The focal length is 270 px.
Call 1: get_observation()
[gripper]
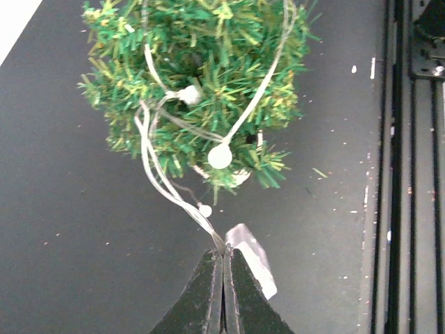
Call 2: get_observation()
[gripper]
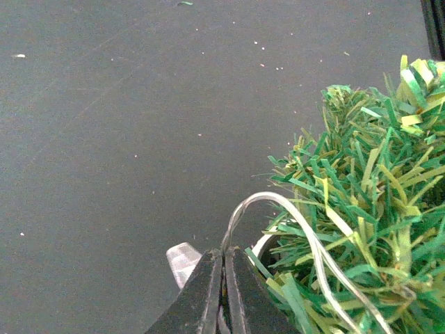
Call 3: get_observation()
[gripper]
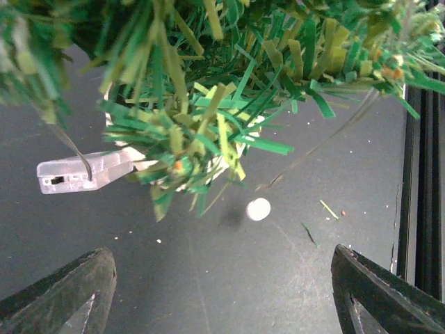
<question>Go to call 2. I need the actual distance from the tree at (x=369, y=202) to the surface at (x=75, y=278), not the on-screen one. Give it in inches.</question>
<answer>approximately 10 in</answer>
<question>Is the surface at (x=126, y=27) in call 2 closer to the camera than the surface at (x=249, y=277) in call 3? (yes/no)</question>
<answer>no</answer>
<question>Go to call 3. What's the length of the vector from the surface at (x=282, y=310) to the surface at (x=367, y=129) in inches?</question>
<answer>approximately 8 in</answer>
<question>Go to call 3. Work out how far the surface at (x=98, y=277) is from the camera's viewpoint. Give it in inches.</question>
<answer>approximately 3 in</answer>
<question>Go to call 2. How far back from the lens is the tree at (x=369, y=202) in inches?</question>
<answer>approximately 4 in</answer>
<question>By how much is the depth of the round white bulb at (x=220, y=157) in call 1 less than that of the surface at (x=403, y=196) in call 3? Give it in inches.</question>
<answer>3 in</answer>
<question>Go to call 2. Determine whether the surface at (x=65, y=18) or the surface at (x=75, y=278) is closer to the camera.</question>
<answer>the surface at (x=75, y=278)</answer>
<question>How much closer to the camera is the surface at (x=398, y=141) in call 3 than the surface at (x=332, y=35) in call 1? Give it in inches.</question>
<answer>7 in</answer>
